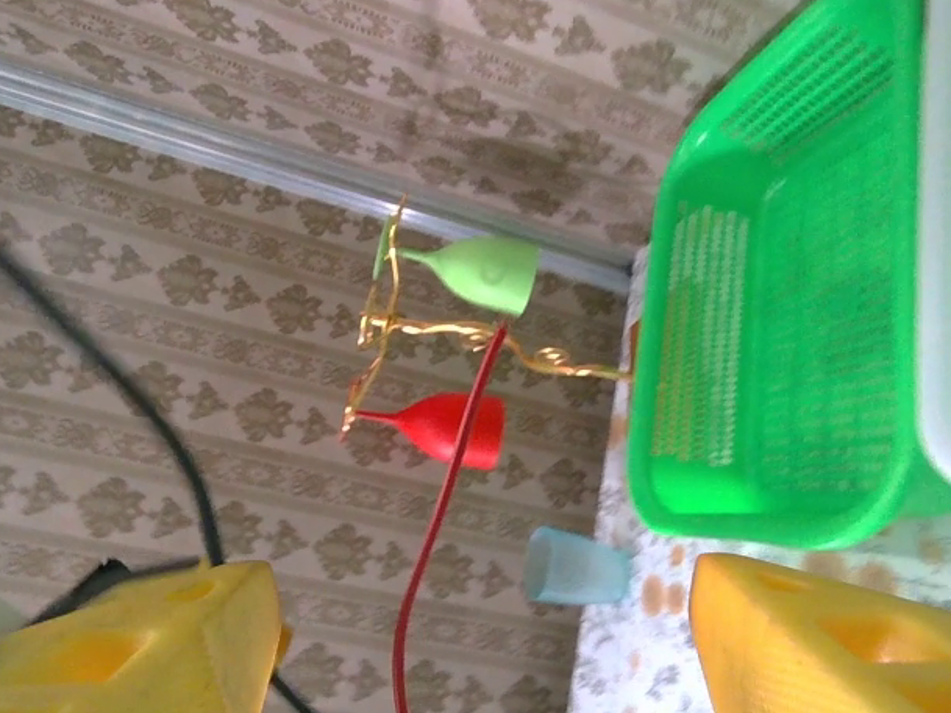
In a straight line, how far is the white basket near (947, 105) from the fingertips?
34.4 cm
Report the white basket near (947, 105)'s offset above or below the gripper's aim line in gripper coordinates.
up 5.7 cm
